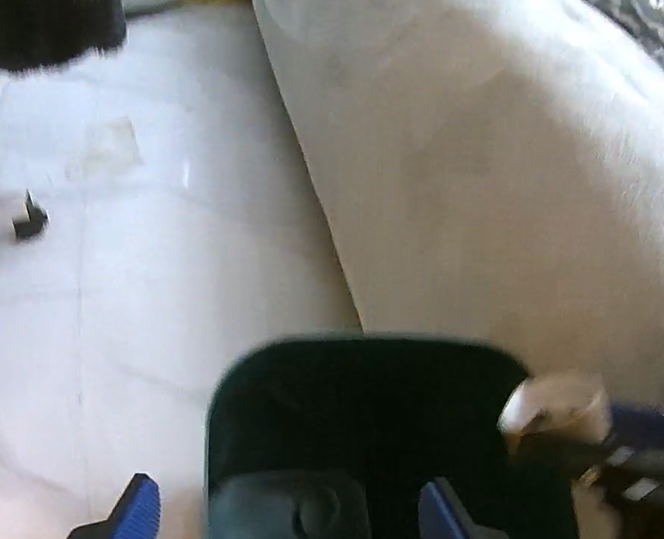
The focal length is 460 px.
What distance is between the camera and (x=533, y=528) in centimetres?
25.3

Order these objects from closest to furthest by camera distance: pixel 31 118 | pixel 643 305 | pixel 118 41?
pixel 643 305, pixel 118 41, pixel 31 118

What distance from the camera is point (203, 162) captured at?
0.711 metres

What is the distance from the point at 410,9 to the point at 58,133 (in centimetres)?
58.9

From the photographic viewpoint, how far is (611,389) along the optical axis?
0.227 meters

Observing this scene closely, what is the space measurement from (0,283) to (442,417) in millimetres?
544

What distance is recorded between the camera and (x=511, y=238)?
308 mm

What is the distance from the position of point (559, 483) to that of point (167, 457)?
38.5cm

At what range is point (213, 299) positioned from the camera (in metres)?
0.569

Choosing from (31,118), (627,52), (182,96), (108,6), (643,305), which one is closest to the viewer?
(643,305)

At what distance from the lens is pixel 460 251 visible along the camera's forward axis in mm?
352

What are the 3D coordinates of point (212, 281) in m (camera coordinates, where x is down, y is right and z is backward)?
(0.014, -0.154, -0.584)

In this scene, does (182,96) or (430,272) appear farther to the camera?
(182,96)

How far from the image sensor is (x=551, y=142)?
286mm

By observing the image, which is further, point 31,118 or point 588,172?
point 31,118

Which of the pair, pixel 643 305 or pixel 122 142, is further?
pixel 122 142

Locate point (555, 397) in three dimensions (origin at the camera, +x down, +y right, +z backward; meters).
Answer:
(0.051, 0.099, -0.179)

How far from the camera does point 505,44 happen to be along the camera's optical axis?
33.3 cm

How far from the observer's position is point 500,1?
1.211ft

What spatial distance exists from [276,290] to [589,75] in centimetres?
45.2

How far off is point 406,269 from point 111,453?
0.357 m

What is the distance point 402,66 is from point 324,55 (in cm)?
19.5

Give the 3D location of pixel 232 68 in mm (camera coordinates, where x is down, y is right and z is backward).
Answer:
(-438, -198, -908)
